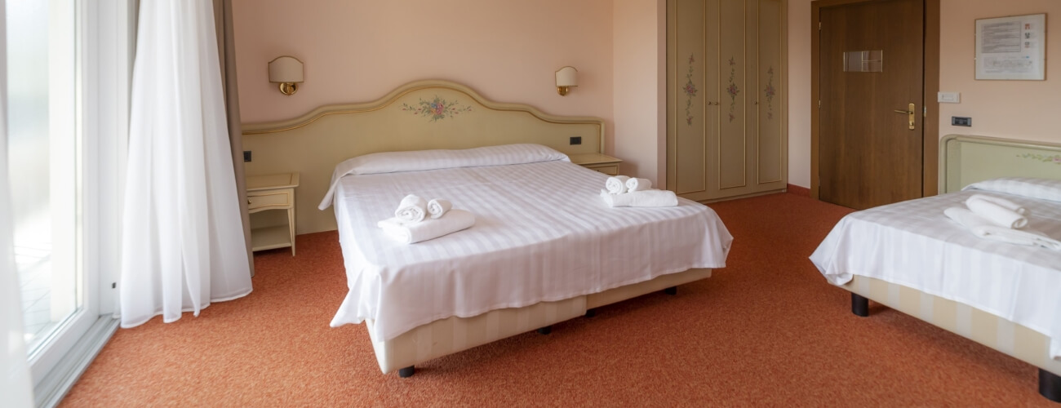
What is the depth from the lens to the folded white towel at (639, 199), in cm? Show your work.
Opposite edges: (602, 199), (677, 197)
Real size parallel to the image plane ≈ 36.2 cm
Size in the image = √((677 - 602)² + (199 - 197)²) = 75 px
Focal length ≈ 620 px
Distance = focal length · real size / size in the image = 620 · 36.2 / 75 = 299.3 cm
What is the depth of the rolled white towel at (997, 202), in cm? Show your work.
Opposite edges: (967, 199), (1026, 209)
Real size parallel to the image plane ≈ 25.1 cm
Size in the image = √((1026 - 967)² + (209 - 199)²) = 60 px
Distance = focal length · real size / size in the image = 620 · 25.1 / 60 = 259.4 cm
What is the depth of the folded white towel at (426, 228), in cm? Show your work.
Opposite edges: (383, 232), (476, 219)
Real size parallel to the image plane ≈ 37.1 cm
Size in the image = √((476 - 383)² + (232 - 219)²) = 94 px
Distance = focal length · real size / size in the image = 620 · 37.1 / 94 = 244.7 cm
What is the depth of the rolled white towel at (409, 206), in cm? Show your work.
Opposite edges: (394, 211), (428, 211)
Real size parallel to the image plane ≈ 13.5 cm
Size in the image = 428 - 394 = 34 px
Distance = focal length · real size / size in the image = 620 · 13.5 / 34 = 246.2 cm
